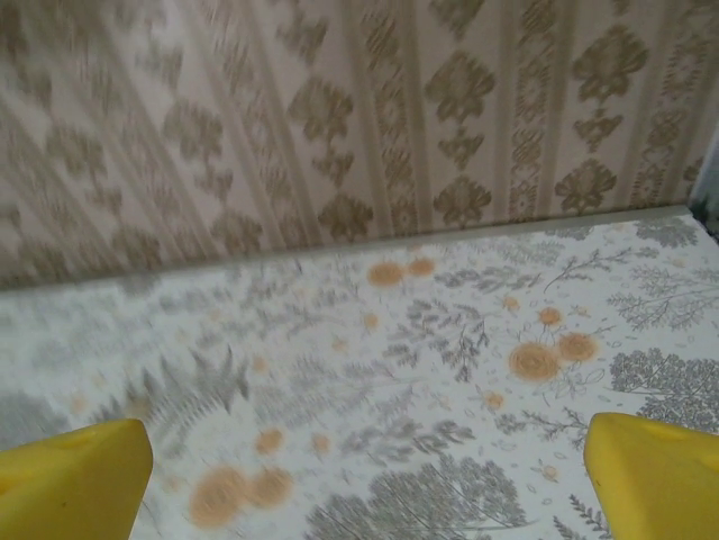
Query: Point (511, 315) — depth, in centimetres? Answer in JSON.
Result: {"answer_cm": 42.1}
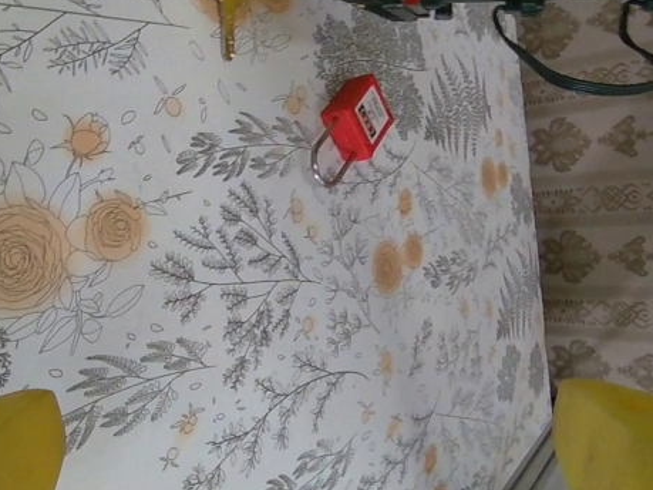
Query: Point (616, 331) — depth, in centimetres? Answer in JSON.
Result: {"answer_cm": 69.5}
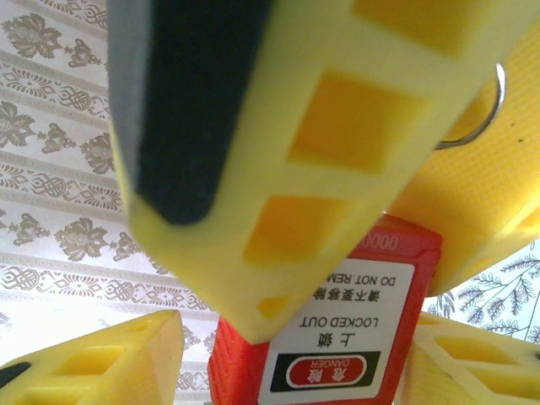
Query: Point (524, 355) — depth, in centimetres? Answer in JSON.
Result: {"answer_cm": 6.5}
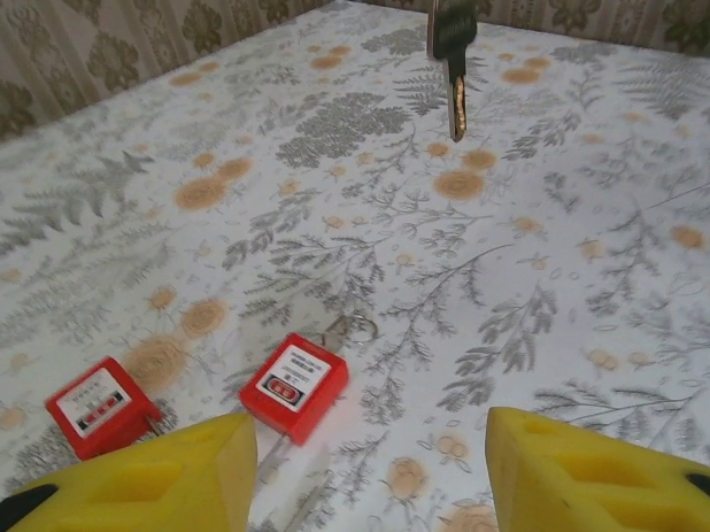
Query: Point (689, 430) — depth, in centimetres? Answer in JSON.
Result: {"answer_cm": 21.2}
